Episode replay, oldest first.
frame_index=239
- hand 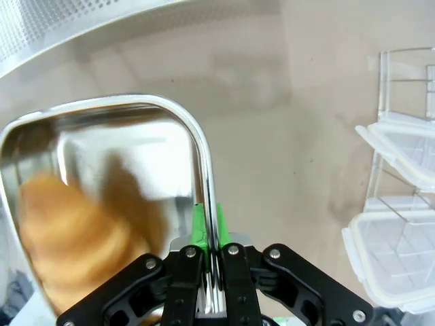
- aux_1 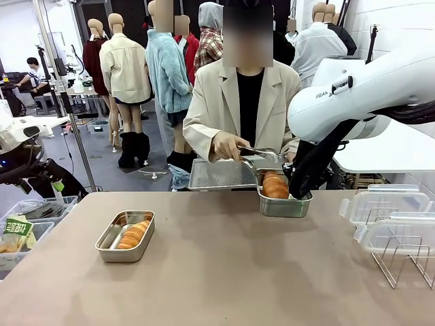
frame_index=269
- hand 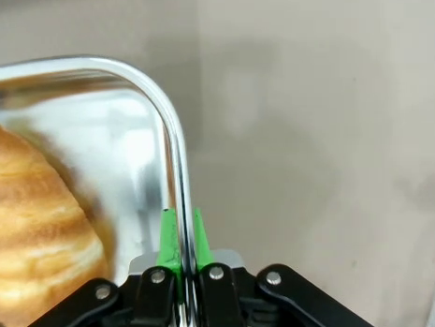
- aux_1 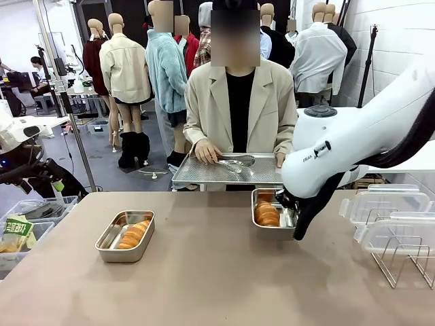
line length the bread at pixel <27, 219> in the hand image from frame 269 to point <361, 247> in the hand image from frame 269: 20.3cm
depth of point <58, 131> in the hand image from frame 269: 17.2cm
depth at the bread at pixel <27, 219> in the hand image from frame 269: 15.2cm
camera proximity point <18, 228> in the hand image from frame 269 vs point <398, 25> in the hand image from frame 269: point <18, 228> in the hand image from frame 269
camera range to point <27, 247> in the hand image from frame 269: 15.2cm
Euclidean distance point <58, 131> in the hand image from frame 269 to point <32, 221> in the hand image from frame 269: 5.2cm
